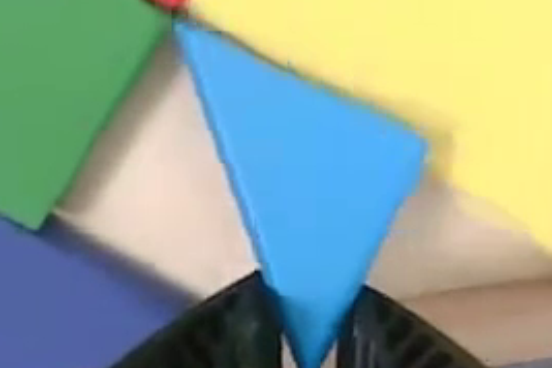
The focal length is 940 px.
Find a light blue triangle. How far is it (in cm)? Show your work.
Pixel: (307, 176)
Opposite edges: (238, 206), (421, 139)
Size in pixels = sqrt((421 - 238)^2 + (206 - 139)^2) = 195 px
Physical size ≈ 2.6 cm
Distance from the camera = focal length * physical size / size in pixels = 940 * 2.6 / 195 = 12.5 cm
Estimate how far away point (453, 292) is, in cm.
15.8
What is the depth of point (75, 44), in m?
0.127
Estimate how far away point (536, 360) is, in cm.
16.9
